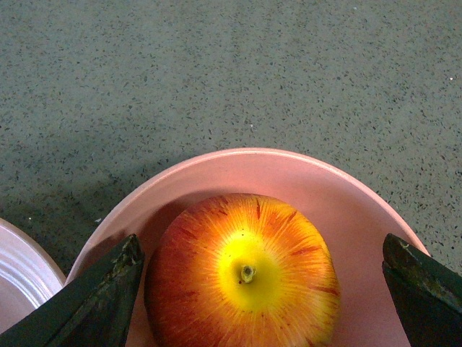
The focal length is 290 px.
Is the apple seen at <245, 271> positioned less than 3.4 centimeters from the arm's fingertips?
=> Yep.
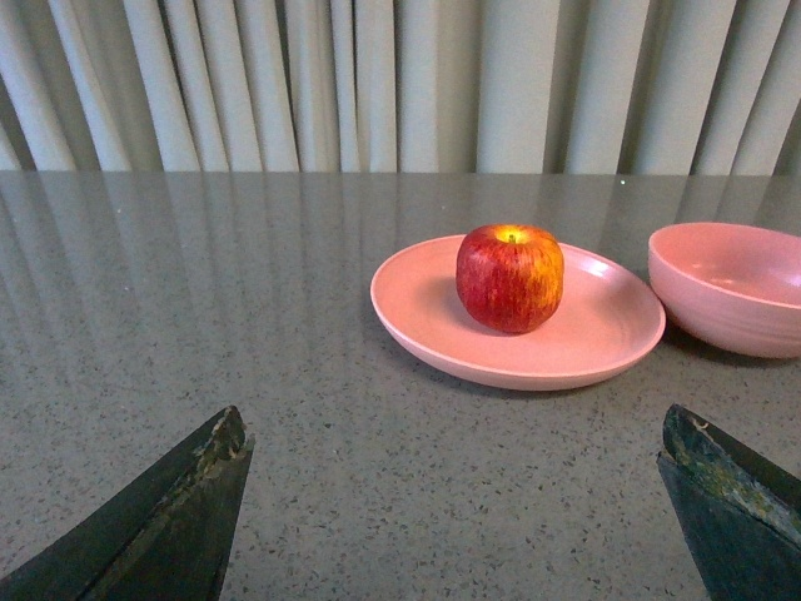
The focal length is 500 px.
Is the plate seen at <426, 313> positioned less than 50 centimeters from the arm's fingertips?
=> Yep.
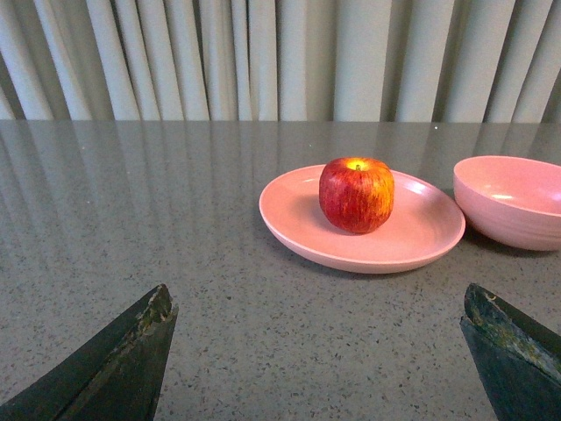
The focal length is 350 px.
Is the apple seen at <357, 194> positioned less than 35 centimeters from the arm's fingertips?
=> Yep.
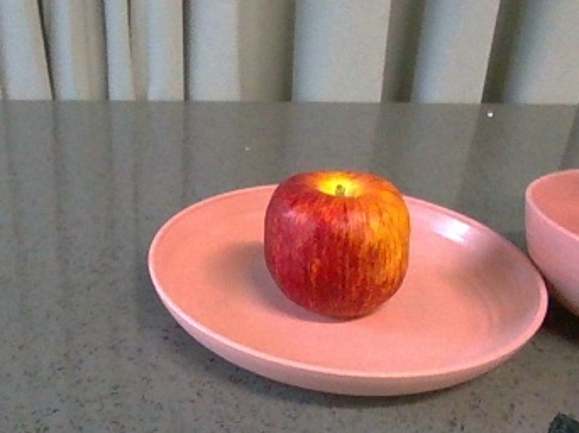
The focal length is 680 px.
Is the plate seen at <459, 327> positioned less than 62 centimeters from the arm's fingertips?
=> Yep.
